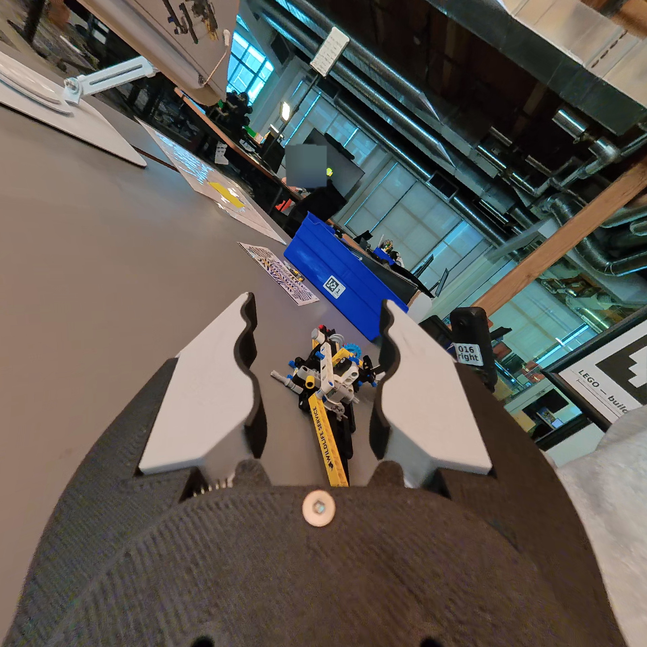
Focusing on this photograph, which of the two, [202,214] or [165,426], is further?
[202,214]

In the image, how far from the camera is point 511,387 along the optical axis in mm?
4670

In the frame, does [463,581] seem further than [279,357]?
No

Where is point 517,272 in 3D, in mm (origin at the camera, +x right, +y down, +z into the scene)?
(1803, -472, 2528)

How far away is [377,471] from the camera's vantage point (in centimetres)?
5.9

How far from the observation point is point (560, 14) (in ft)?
6.020

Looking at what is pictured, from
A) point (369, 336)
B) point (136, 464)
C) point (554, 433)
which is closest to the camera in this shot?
point (136, 464)

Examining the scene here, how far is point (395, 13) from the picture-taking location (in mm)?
3613

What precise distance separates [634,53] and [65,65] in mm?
5125

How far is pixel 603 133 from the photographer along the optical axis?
225.4 cm

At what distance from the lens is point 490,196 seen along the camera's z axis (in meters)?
4.632

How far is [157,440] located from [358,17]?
624.9 cm

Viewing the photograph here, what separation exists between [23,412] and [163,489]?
10.0 cm

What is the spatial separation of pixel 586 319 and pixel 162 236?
21.699 ft

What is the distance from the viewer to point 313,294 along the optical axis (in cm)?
52.4

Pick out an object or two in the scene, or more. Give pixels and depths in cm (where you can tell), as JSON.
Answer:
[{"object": "grey table", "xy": [105, 315], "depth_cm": 16.7}, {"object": "sticker sheet", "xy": [280, 273]}, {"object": "blue bin", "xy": [336, 280], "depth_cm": 55.3}, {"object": "partly built lego model", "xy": [329, 378], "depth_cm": 22.0}]

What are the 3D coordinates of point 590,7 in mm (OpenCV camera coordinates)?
(1757, -2079, 1788)

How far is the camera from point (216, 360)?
9.0cm
